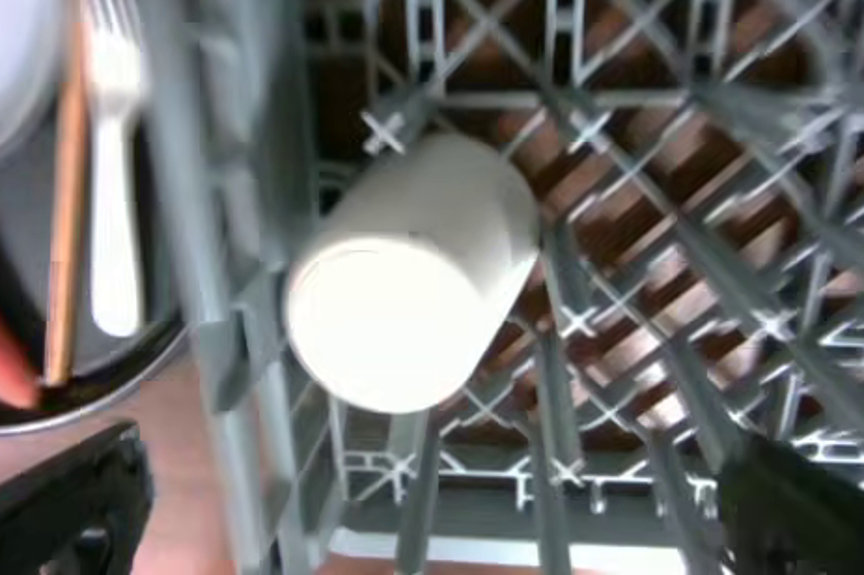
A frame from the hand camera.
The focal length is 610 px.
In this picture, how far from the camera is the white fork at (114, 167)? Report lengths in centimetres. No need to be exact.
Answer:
26 cm
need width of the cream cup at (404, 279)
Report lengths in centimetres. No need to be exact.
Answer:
6 cm
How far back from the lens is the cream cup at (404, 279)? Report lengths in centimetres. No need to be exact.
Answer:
16 cm
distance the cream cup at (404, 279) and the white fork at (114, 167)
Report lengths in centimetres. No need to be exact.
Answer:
17 cm
